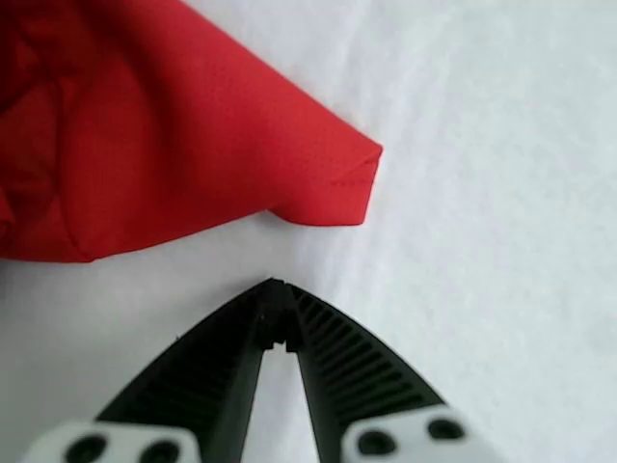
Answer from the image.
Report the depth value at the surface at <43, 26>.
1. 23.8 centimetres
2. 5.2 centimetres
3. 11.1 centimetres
3. 11.1 centimetres

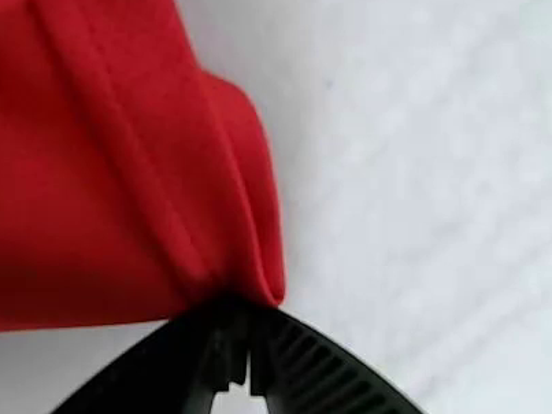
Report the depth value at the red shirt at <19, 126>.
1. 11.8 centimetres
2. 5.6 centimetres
1. 11.8 centimetres

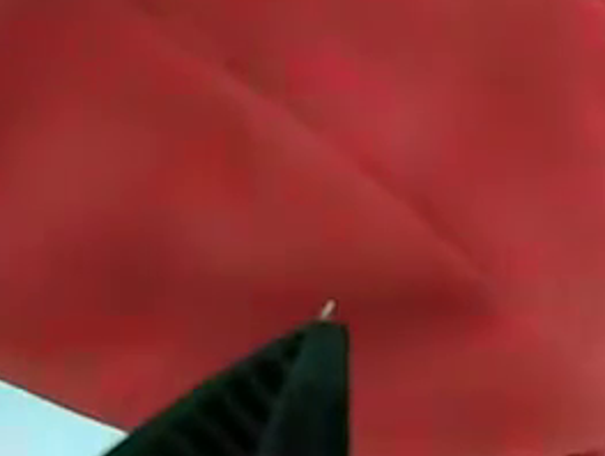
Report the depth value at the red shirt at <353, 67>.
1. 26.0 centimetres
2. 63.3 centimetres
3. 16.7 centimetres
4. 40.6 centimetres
3. 16.7 centimetres

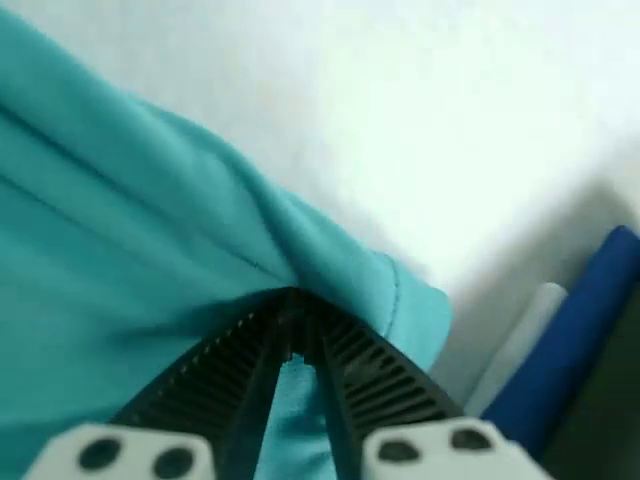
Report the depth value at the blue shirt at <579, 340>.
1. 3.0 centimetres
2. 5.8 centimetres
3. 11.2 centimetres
3. 11.2 centimetres

